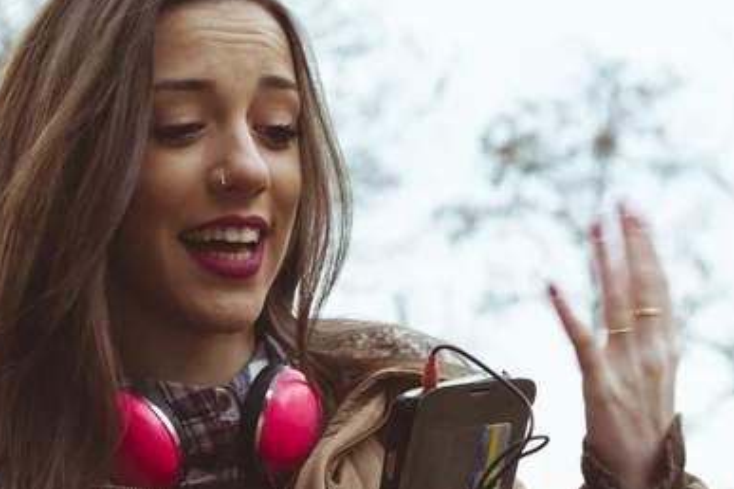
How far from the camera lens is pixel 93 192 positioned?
7.76ft

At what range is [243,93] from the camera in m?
2.49

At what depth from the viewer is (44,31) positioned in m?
2.62

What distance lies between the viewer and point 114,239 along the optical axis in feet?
8.18

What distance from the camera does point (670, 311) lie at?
2.15 m

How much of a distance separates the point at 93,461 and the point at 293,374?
0.41 m

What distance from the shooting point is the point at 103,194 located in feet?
7.75

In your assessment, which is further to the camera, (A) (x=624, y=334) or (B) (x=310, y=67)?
(B) (x=310, y=67)

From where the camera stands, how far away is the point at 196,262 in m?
2.44

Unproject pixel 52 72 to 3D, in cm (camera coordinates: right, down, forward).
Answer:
(-62, -34, 251)

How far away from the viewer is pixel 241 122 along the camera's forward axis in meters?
2.47

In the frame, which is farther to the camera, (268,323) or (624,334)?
(268,323)

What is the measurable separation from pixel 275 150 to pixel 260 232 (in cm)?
17

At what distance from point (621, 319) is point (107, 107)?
1032 millimetres

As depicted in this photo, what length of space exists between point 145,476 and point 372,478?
44 centimetres

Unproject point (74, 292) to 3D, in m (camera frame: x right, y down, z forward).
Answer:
(-0.54, 0.09, 2.35)

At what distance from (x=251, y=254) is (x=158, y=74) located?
0.39 metres

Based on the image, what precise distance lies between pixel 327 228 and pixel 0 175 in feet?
2.27

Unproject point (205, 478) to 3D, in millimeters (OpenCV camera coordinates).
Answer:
(-312, 454, 2449)

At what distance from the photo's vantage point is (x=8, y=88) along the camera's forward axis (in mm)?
2618
